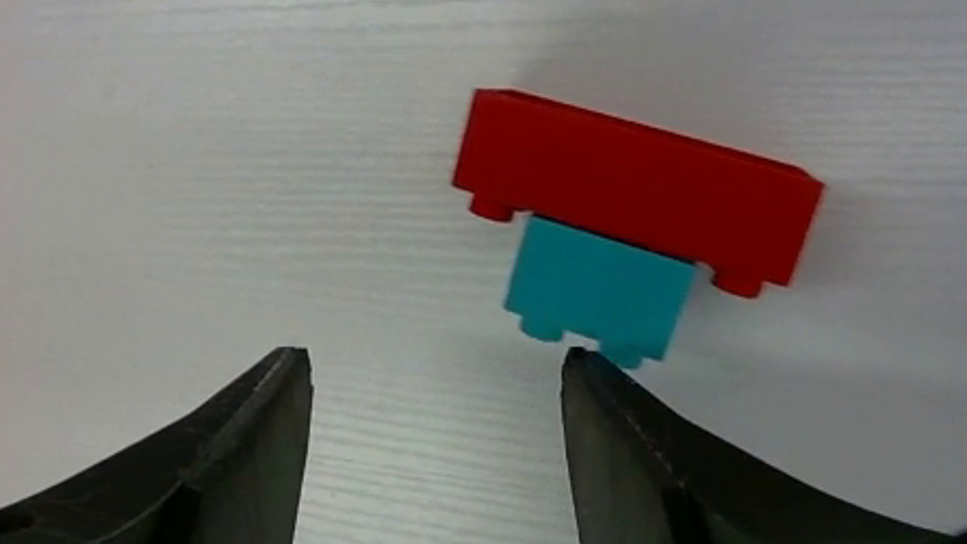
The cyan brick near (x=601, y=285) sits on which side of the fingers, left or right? Compared with the jaws, the cyan brick near (x=601, y=285) is off to the right.
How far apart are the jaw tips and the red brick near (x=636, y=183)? The red brick near (x=636, y=183) lies roughly 0.050m from the fingertips.
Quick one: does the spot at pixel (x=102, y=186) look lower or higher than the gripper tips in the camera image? The spot at pixel (x=102, y=186) is higher in the camera image.
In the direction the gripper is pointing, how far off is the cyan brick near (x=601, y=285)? For the fingertips to be even with the cyan brick near (x=601, y=285), the arm must advance 0.017m.
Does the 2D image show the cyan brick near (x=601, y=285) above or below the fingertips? In the 2D image, the cyan brick near (x=601, y=285) is above the fingertips.
